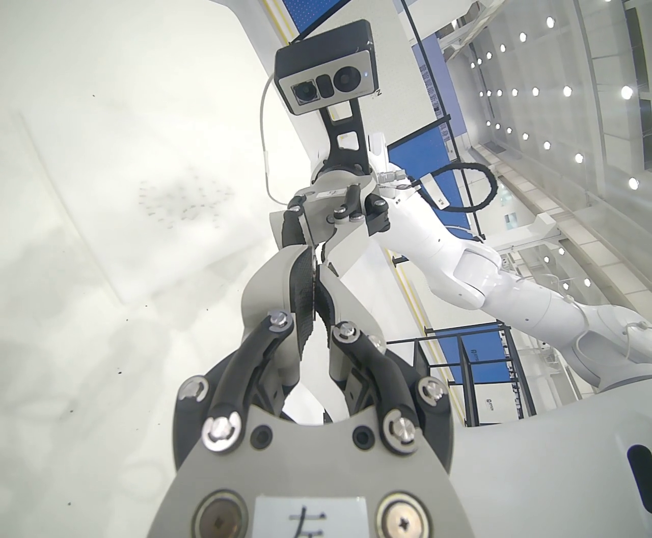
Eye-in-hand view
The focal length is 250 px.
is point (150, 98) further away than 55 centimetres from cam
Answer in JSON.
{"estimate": false}
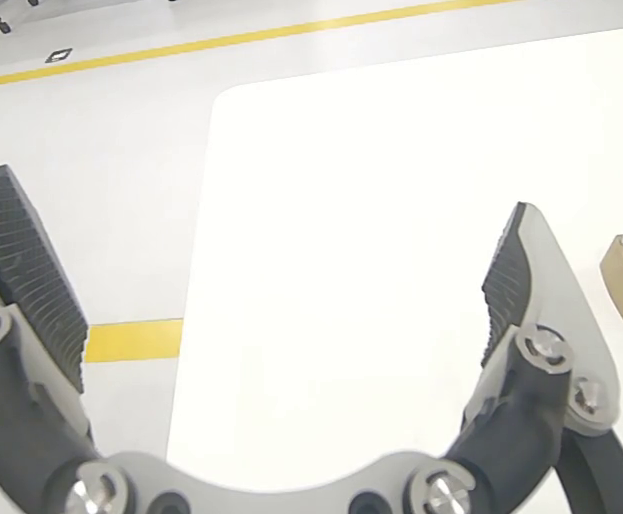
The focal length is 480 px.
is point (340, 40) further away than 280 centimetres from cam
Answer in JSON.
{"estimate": false}
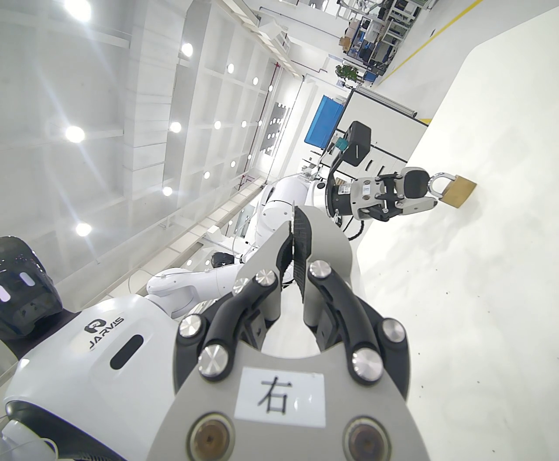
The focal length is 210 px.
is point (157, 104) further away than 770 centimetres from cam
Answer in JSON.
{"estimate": false}
